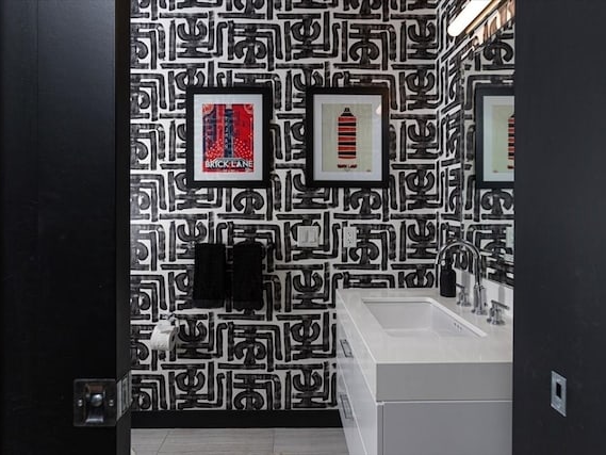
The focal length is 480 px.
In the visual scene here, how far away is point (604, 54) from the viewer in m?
0.75

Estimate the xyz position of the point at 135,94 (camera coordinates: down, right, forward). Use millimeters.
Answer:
(-751, -944, 2664)

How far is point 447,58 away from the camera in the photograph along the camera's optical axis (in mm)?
2515

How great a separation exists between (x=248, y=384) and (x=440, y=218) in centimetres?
143

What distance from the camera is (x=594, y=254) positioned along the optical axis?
2.55 feet

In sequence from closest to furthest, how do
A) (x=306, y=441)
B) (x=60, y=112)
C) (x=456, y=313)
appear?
(x=60, y=112), (x=456, y=313), (x=306, y=441)

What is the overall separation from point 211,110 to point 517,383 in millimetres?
2123

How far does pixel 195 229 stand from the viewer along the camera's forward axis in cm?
269

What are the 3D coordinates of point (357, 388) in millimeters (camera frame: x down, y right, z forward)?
(577, 195, 1708)

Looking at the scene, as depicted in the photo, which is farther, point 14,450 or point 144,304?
point 144,304

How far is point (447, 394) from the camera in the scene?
1336mm

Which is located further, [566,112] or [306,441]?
[306,441]

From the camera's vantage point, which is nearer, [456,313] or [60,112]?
[60,112]

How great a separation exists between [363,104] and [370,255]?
847mm

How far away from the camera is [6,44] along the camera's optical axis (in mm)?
717

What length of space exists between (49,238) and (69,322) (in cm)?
13

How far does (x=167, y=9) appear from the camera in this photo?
266 cm

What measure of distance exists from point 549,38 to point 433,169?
1793mm

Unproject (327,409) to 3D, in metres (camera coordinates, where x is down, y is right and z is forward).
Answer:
(1.04, 0.14, 2.70)

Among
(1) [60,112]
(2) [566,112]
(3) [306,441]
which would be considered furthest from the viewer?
(3) [306,441]

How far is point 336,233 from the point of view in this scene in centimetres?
271

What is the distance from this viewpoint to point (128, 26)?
31.3 inches

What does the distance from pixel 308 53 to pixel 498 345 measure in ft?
6.18
